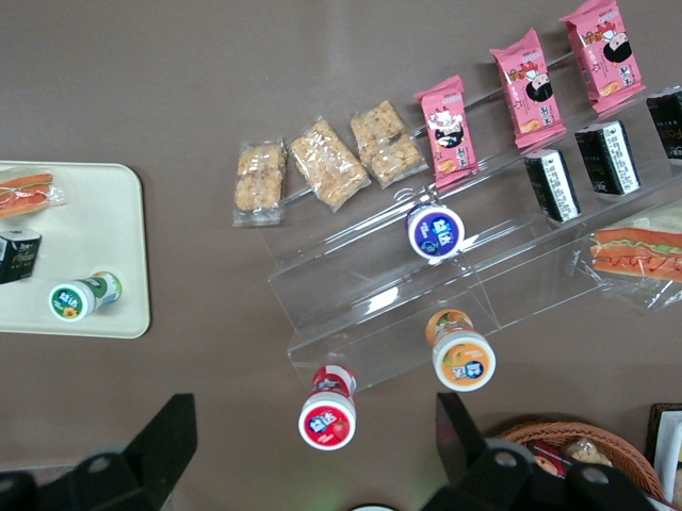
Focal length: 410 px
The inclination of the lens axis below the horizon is 78°.
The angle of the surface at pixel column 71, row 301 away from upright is 85°.
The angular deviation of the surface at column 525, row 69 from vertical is 84°.
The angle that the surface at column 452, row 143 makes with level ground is 3°.
